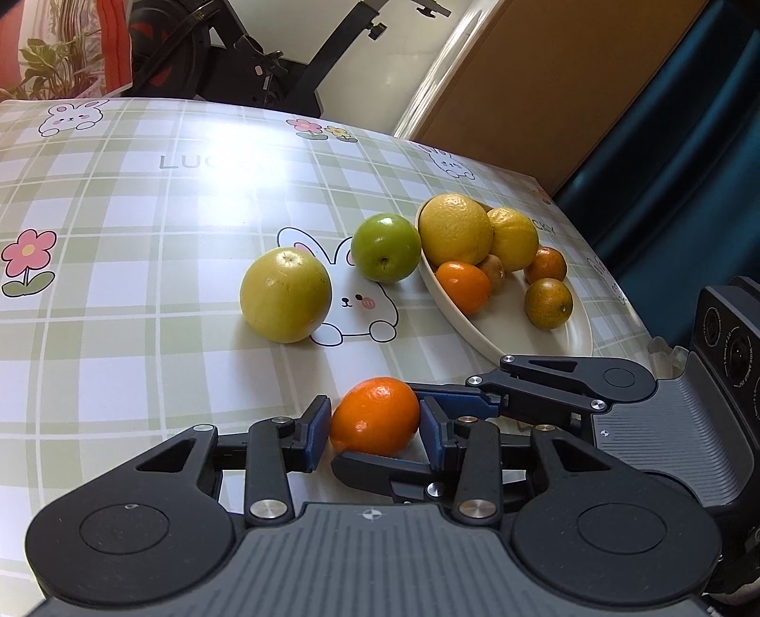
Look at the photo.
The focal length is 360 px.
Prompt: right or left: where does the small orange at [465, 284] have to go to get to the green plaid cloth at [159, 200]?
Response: left

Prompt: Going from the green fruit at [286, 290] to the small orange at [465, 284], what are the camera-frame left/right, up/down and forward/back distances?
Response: right: 98 millimeters, up: 10 millimeters and forward: 73 millimeters

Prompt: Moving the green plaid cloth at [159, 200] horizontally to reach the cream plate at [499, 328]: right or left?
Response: right

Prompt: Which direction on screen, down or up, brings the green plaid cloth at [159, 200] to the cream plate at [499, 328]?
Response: down

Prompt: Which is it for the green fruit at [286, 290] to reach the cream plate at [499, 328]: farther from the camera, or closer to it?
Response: farther

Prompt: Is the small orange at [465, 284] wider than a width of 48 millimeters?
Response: no

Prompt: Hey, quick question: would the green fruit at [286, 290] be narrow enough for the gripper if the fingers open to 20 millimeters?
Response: no

